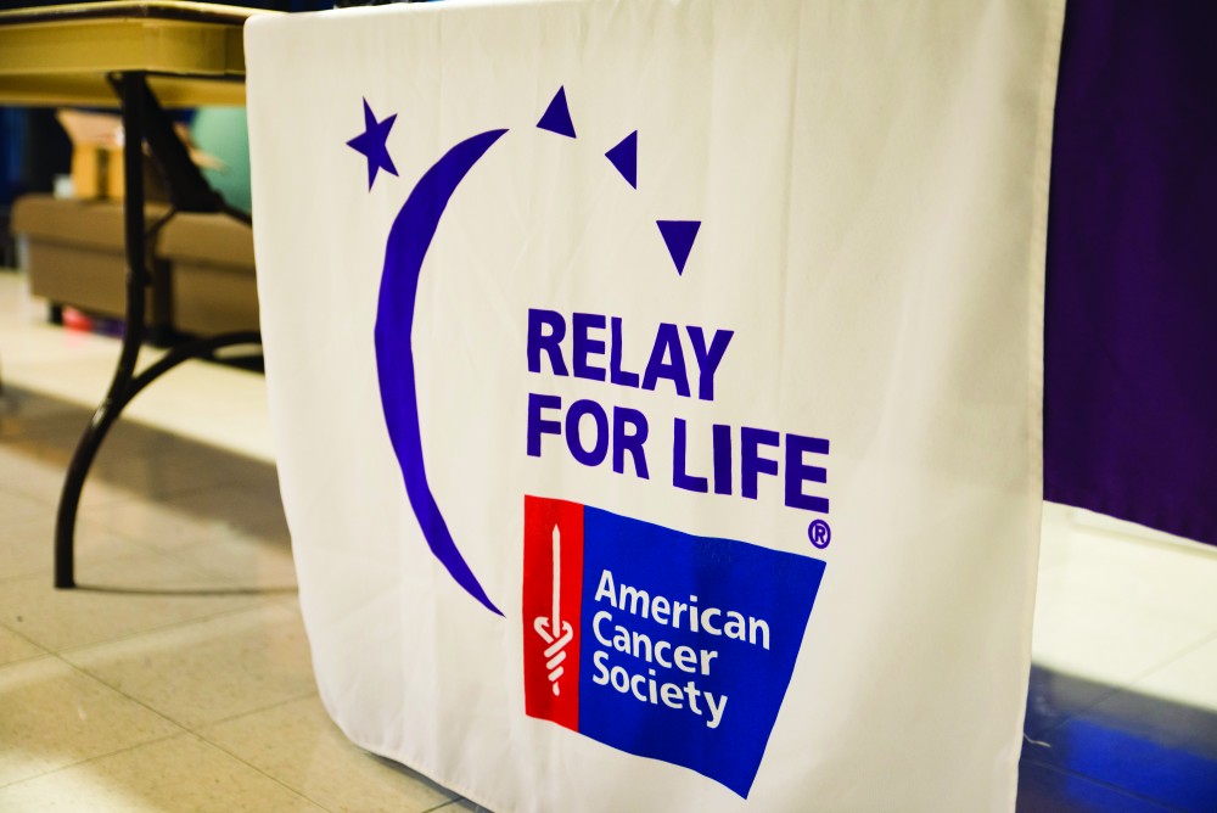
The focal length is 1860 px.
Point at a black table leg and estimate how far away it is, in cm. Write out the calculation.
Location: (135, 306)
Edge pixels: (69, 587), (142, 76)
Size in pixels = √((142 - 69)² + (587 - 76)²) = 516 px
True size ≈ 70.0 cm
Distance = focal length · true size / size in pixels = 1860 · 70.0 / 516 = 252.3 cm
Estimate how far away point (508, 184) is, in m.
1.811
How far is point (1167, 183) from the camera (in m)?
1.476
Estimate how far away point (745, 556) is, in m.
1.692
